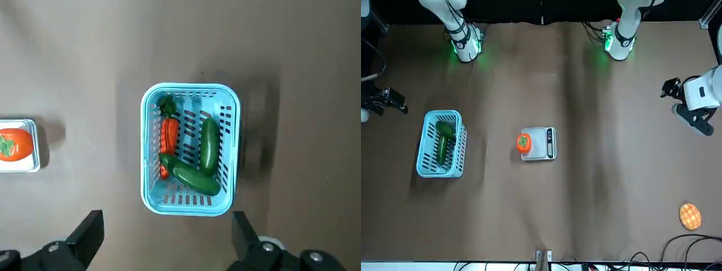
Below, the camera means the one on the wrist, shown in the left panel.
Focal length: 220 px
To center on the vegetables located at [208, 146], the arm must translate right.
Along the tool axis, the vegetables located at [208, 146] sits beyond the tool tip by 0.398 meters.
